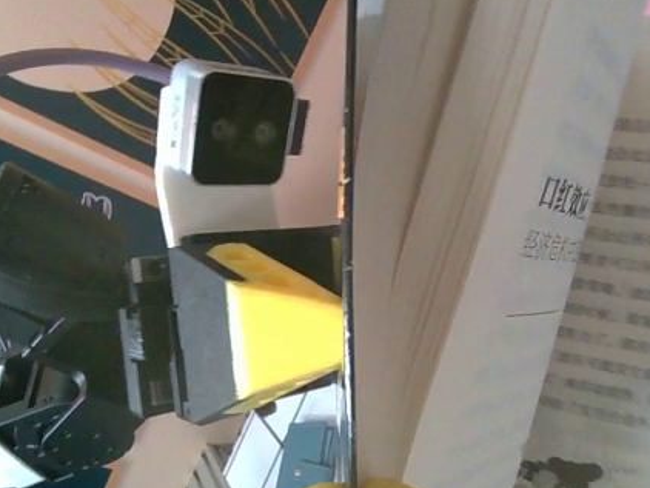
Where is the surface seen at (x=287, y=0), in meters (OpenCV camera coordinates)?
(-0.047, -0.306, 0.794)

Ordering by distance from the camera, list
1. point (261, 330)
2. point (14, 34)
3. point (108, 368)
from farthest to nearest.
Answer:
point (14, 34)
point (108, 368)
point (261, 330)

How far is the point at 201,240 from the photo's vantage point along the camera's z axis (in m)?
0.23

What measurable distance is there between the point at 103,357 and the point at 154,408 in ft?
0.32

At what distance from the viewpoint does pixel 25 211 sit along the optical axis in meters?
0.26

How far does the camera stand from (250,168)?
242 mm

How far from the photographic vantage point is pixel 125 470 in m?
0.81

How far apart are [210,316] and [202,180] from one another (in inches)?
2.70

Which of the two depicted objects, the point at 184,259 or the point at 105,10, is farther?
the point at 105,10

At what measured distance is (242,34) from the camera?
0.78 meters

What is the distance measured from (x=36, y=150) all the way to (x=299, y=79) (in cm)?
33.3

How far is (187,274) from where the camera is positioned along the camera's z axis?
0.19 metres

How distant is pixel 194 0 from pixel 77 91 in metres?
0.18

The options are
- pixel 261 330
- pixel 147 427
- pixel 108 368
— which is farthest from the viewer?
pixel 147 427

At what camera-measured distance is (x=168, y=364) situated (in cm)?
21.7

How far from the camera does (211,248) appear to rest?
0.21 metres

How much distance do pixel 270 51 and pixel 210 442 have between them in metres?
0.54

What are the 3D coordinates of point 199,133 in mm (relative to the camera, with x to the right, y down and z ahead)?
(-45, -40, 225)

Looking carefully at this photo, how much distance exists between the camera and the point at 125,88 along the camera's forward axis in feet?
2.41

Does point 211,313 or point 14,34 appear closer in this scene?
point 211,313

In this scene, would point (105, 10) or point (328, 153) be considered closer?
point (105, 10)

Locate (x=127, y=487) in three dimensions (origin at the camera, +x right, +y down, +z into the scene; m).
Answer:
(-0.273, 0.335, 0.818)

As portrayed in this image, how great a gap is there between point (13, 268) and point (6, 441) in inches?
4.22
